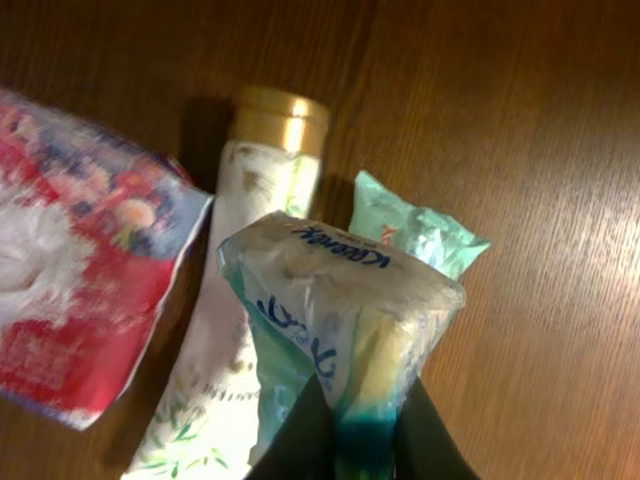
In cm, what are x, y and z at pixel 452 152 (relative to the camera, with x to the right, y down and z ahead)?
(7.8, -5.1, 24.7)

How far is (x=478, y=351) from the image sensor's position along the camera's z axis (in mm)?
251

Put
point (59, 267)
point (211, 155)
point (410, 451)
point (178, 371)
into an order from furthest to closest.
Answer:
point (211, 155), point (178, 371), point (59, 267), point (410, 451)

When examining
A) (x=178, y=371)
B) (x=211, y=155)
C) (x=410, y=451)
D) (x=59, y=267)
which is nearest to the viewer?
(x=410, y=451)

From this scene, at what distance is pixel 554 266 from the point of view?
24.9 cm

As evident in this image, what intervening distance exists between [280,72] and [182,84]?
55mm

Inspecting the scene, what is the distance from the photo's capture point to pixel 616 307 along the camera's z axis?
0.821 feet

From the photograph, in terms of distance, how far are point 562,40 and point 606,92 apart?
0.041 metres

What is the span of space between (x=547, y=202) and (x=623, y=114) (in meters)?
0.072

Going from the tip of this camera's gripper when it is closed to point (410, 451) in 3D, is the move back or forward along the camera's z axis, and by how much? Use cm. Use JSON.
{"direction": "back", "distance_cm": 3.4}

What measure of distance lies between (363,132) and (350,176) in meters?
0.026

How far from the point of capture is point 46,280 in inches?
7.28

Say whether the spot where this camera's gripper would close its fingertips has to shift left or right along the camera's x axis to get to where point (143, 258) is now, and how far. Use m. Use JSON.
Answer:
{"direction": "left", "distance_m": 0.084}

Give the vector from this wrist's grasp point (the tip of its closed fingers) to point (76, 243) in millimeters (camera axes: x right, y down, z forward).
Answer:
(-108, -33, 92)

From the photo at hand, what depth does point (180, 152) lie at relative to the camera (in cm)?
24.7

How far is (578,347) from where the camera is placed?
0.251m

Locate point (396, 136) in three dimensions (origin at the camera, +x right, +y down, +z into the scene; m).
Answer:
(0.045, -0.060, 0.246)

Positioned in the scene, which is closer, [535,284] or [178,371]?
[178,371]

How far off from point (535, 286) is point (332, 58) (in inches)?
7.05

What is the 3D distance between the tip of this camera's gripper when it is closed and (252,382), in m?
0.139

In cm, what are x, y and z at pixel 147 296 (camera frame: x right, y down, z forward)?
(-7.5, 2.5, 19.7)

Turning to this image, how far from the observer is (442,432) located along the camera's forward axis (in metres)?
0.066

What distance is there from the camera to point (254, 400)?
22.4cm

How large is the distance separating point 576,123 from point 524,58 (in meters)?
0.050

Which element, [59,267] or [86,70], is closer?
[59,267]

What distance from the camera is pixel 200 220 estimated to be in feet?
0.696

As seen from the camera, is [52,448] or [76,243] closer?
[76,243]
